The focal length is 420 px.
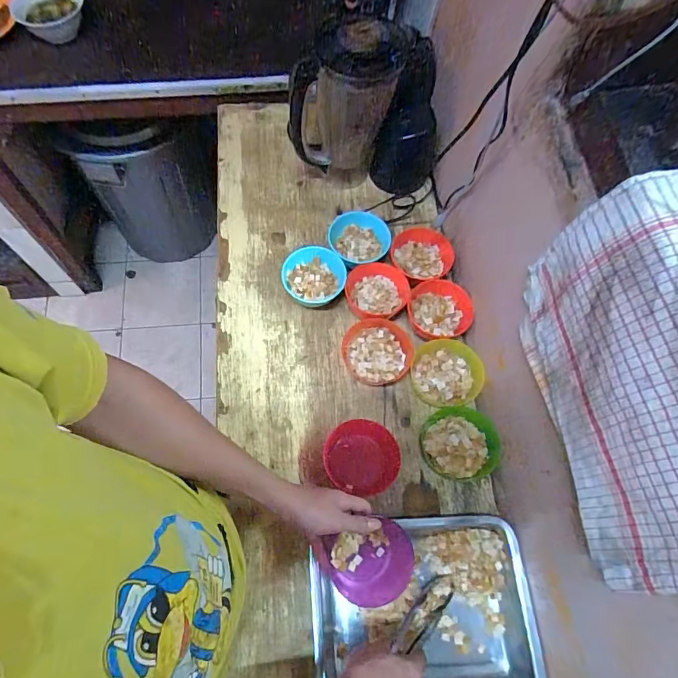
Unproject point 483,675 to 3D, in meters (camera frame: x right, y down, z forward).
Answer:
(0.197, 0.466, 0.560)

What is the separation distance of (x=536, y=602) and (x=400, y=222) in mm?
691

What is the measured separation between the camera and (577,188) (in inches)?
20.45

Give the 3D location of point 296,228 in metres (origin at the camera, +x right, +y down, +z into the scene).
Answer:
(-0.093, -0.220, 0.882)

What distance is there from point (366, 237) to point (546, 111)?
330 millimetres

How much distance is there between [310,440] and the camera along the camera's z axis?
68.1 centimetres

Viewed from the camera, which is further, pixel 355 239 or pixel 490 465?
pixel 355 239

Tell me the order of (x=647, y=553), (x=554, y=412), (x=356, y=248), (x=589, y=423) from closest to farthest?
(x=647, y=553) → (x=589, y=423) → (x=554, y=412) → (x=356, y=248)

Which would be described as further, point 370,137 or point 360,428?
point 370,137

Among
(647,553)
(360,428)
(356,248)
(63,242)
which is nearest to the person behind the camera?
(647,553)

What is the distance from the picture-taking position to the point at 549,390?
0.536 meters

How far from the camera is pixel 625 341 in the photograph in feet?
1.439

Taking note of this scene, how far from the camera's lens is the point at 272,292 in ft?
2.588

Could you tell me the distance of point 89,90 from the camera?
92.1 centimetres

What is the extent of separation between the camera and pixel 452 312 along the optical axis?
782 mm

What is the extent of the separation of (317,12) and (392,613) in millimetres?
1080

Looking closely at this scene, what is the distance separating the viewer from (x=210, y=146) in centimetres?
121.3

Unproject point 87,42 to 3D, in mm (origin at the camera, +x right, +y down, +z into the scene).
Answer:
(-609, -702, 1028)

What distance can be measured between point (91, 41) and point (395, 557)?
1301 mm

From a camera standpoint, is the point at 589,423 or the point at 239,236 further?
the point at 239,236

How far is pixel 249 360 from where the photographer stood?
0.735 metres

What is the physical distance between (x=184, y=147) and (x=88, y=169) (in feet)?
0.979

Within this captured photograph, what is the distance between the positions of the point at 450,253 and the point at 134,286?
127.2 cm
